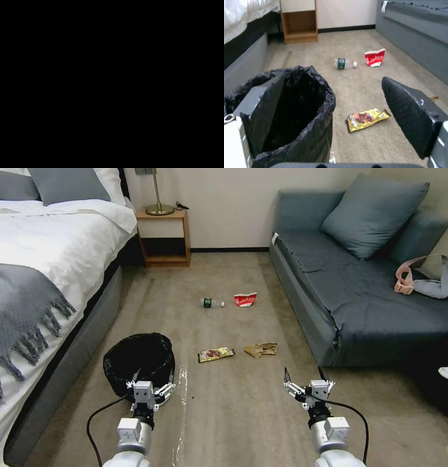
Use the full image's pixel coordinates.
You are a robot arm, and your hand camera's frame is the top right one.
length estimate for the red-white carton @ x=375, y=57: 154 mm
viewer distance to the red-white carton @ x=375, y=57: 1003 mm
farthest of the gold wrapper @ x=367, y=117 and the trash bin @ x=302, y=121: The gold wrapper
